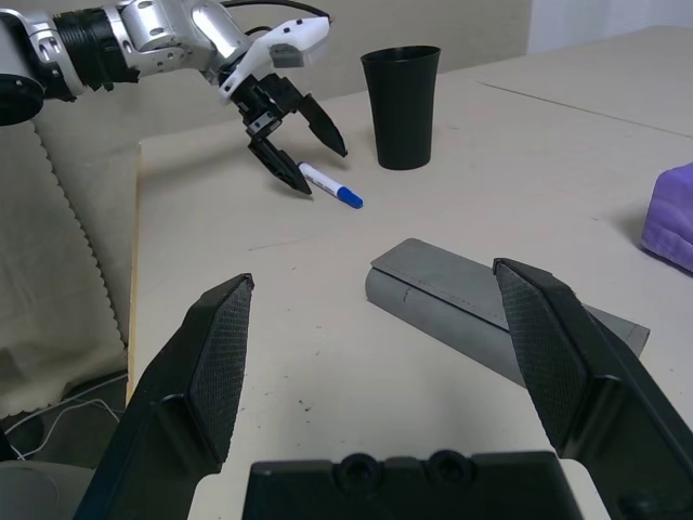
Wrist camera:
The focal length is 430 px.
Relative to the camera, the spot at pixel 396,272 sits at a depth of 11.3 inches.
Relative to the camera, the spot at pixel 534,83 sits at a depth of 27.3 inches.
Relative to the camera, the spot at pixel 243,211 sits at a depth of 17.7 inches.
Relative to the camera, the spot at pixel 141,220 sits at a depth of 18.3 inches.
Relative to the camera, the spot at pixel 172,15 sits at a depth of 14.7 inches.
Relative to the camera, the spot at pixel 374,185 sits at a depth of 18.3 inches.
